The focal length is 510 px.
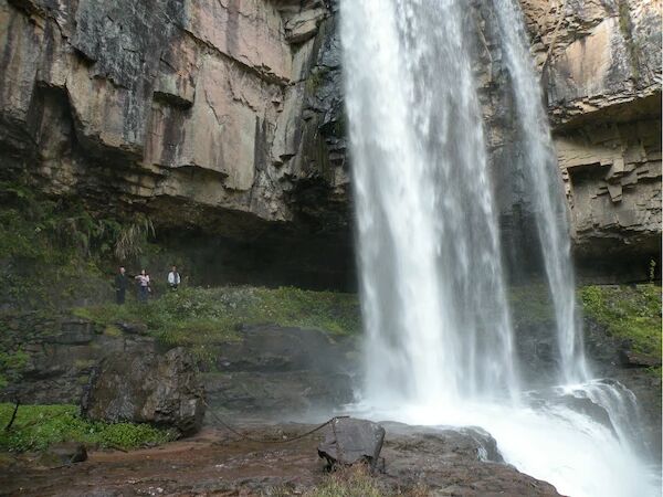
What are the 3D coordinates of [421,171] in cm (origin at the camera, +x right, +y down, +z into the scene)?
(295, -251, 1662)

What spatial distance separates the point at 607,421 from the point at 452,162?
9.14 meters

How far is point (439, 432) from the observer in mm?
8336

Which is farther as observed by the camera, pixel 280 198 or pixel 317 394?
pixel 280 198

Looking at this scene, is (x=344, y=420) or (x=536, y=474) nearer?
(x=344, y=420)

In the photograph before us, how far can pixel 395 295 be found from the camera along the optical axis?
1546cm

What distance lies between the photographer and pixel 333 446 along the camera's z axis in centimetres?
619

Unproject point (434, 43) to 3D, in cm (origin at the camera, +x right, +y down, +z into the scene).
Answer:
(364, -722, 1789)

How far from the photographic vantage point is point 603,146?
18.3m

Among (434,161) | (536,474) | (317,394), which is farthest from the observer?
(434,161)

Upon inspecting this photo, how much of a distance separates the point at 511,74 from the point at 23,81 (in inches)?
604

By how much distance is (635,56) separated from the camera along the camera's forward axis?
53.5 ft

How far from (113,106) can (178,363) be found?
860 centimetres

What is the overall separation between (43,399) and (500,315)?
1345 centimetres

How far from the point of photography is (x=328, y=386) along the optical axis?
41.0 ft

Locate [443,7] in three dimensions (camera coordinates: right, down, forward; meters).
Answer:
(4.05, -8.72, 18.36)

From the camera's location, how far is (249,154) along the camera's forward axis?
17.6 meters

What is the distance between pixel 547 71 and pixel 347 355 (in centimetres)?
1236

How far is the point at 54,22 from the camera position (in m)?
13.0

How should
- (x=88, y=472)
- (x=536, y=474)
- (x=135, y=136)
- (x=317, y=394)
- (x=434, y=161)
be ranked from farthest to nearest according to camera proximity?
(x=434, y=161) → (x=135, y=136) → (x=317, y=394) → (x=536, y=474) → (x=88, y=472)

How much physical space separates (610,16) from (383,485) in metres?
18.0

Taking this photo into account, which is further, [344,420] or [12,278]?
[12,278]

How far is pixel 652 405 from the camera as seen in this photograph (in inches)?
522
